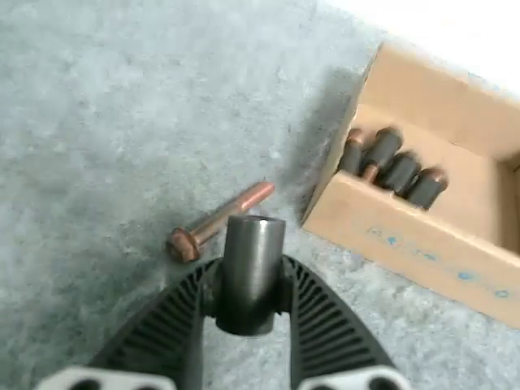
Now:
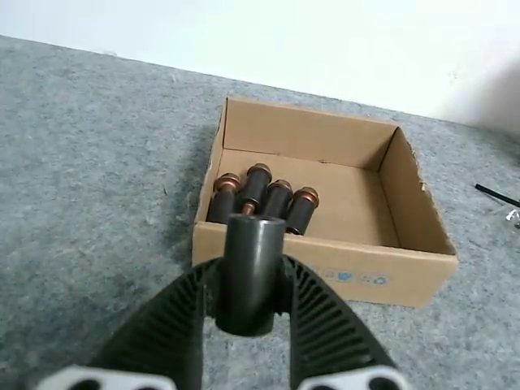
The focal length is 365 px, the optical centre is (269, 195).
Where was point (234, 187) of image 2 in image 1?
[361, 144]
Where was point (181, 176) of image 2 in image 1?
[307, 116]
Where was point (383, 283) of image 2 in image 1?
[504, 297]
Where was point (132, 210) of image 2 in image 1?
[255, 137]
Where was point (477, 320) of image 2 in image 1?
out of view
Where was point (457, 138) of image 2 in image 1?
out of view
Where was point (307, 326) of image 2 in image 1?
on the gripper
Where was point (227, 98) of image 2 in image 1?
[381, 47]
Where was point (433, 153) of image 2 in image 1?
out of view
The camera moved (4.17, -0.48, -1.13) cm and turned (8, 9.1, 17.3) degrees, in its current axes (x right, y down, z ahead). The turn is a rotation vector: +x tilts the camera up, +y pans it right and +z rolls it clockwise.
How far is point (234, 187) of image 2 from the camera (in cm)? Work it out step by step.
Same point in image 1: (361, 144)
Lens distortion: small
Without the rotation = (361, 144) rotated by (-8, -9.1, -17.3) degrees = (290, 180)
Parallax in x = 290 - 234 = 56 px
Pixels from centre = 290 - 269 = 21 px
Depth = (focal length × move right - pixels from centre × move ahead) / parallax = (365 × 4.17 - 21 × (-1.13)) / 56 = (1522.05 - (-23.73)) / 56 = 1545.78 / 56 = 27.6 cm
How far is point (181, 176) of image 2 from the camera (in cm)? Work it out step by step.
Same point in image 1: (307, 116)
Lens distortion: small
Without the rotation = (307, 116) rotated by (-8, -9.1, -17.3) degrees = (232, 169)
Parallax in x = 232 - 181 = 51 px
Pixels from centre = 232 - 269 = -37 px
Depth = (focal length × move right - pixels from centre × move ahead) / parallax = (365 × 4.17 - (-37) × (-1.13)) / 51 = (1522.05 - 41.81) / 51 = 1480.24 / 51 = 29.0 cm
